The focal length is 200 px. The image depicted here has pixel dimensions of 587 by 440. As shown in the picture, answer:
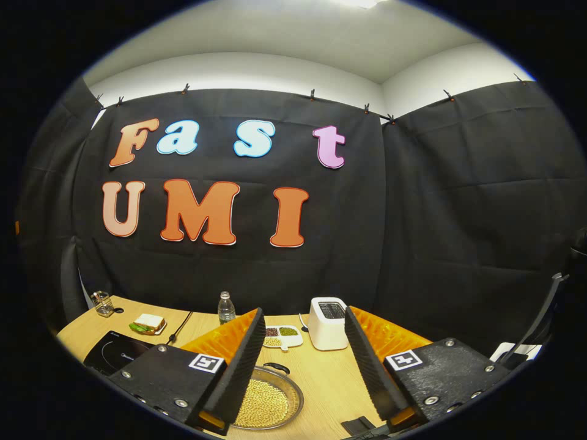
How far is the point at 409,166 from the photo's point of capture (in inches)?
33.85

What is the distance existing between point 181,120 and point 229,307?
3.161 feet

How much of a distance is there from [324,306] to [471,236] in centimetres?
61.8

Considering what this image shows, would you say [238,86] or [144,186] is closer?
[144,186]

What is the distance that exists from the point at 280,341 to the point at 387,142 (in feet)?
4.235

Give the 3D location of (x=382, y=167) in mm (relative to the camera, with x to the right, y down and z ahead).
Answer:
(501, -341, 996)

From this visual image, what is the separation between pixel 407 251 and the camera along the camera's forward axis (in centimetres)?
78.6

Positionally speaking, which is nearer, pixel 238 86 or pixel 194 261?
pixel 194 261

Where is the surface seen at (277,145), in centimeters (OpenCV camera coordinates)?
(-7.6, -39.7, 85.5)

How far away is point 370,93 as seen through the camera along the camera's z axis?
1.374m

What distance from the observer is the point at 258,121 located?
82.2 cm

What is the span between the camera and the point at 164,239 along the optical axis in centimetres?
71.9

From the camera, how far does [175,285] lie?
72.4cm

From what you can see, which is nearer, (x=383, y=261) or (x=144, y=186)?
(x=144, y=186)

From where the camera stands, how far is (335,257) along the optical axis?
0.913 meters

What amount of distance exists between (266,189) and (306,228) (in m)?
0.264

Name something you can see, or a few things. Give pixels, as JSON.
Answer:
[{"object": "pot", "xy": [267, 404]}]

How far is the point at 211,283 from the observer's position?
0.765 meters
